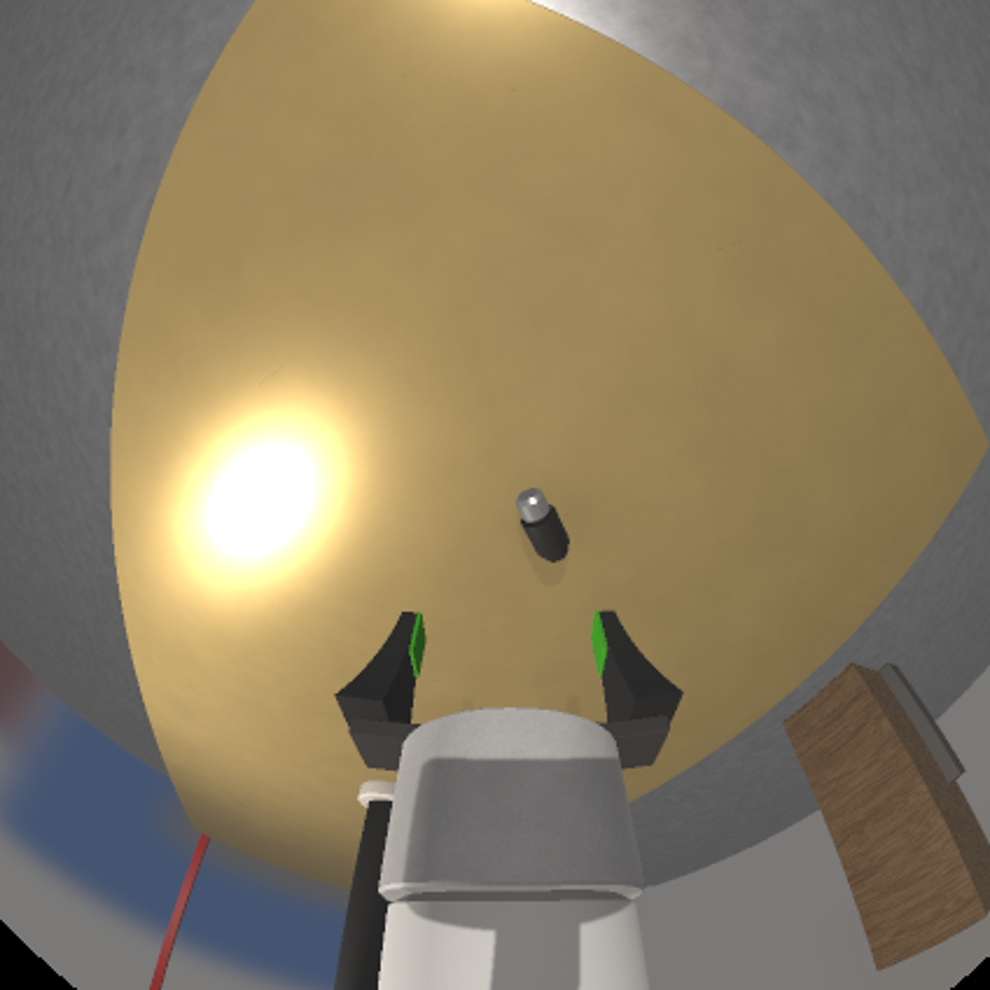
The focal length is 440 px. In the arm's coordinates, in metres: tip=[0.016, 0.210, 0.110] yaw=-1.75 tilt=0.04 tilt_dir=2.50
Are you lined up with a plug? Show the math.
Plug: pixel (542, 526)
Going straight down, the gripper lands at: (510, 512)
Offset right in the image ≈ 0.017 m
Offset up in the image ≈ 0.003 m
Image right, in the arm's axes = (cos(yaw), sin(yaw)) = (cos(-1.75), sin(-1.75)) = (-0.178, -0.984)
Image up, in the arm's axes = (-sin(yaw), cos(yaw)) = (0.984, -0.178)
Move = offset right × image right + offset up × image up = 0.017 × (-0.178, -0.984) + 0.003 × (0.984, -0.178) = (0.000, -0.017) m
New position = tip + move = (0.016, 0.210) + (0.000, -0.017) = (0.016, 0.193) m
Distance to move = √(0.000² + (-0.017)²) = 0.017 m
Lined up (within 0.02 m)? 0.017 < 0.02, so yes
